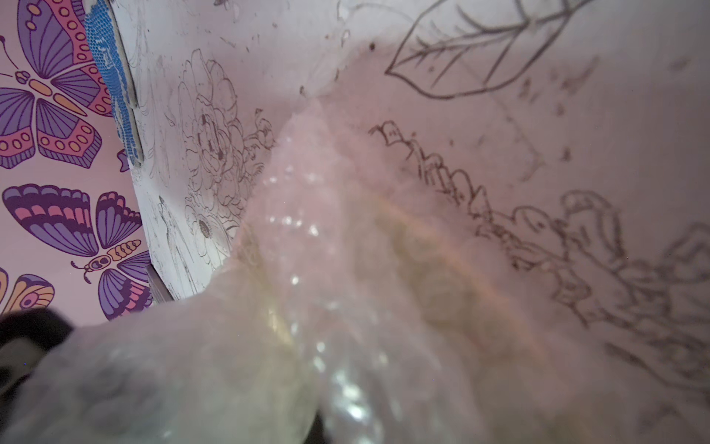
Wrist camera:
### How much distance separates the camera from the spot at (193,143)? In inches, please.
Around 7.7 inches.

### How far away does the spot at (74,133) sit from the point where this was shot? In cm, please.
Depth: 41.6 centimetres.

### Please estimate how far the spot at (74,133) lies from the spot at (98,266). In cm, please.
About 23.4 centimetres apart.

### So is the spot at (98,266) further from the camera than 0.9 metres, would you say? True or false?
false

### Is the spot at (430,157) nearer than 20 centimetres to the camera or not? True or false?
true

